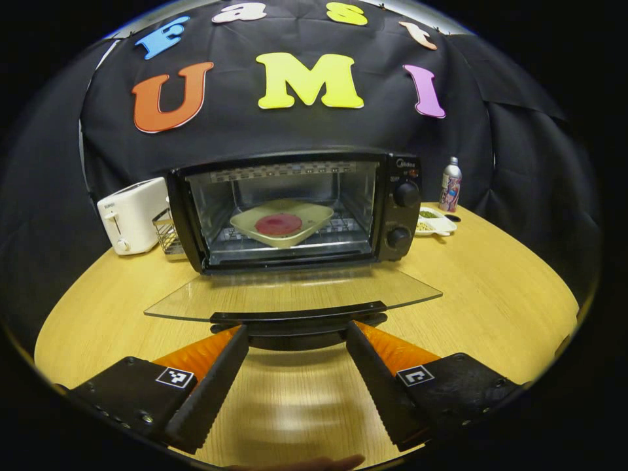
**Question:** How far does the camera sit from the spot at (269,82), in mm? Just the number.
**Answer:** 454

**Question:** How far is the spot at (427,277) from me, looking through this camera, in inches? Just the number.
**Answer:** 10.8

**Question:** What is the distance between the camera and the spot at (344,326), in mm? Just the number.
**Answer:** 141

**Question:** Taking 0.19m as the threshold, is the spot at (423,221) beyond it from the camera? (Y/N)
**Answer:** Y

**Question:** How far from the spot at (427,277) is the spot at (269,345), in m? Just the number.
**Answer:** 0.249

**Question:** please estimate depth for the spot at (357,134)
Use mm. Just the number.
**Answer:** 570

